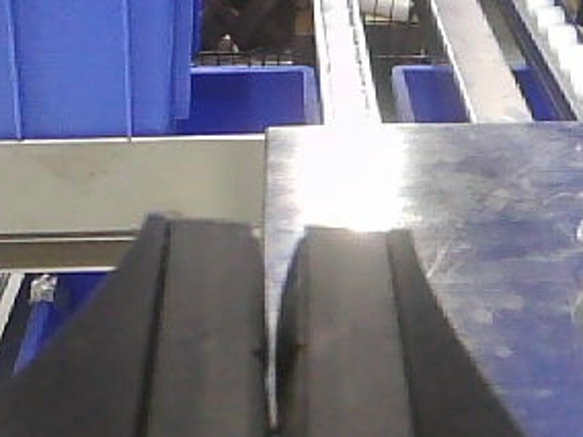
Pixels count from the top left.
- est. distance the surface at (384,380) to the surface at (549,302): 339 millimeters
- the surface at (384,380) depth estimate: 91 millimeters
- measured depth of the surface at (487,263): 441 millimeters
